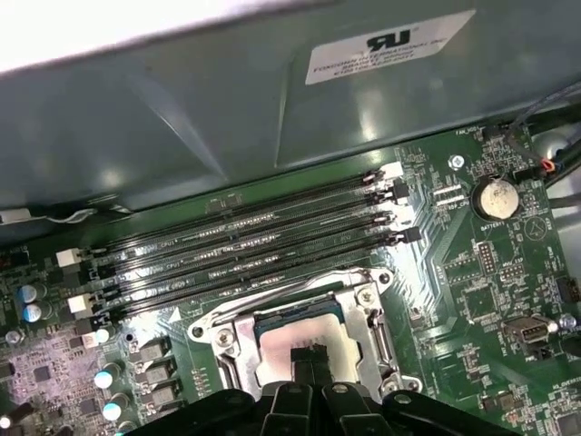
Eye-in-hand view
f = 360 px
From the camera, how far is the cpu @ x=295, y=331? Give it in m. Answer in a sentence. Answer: That's 0.168 metres.
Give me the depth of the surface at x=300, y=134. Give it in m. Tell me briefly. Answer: About 0.116 metres from the camera.
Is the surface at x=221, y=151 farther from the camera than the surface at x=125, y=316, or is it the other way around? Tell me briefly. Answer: The surface at x=125, y=316, I'd say.
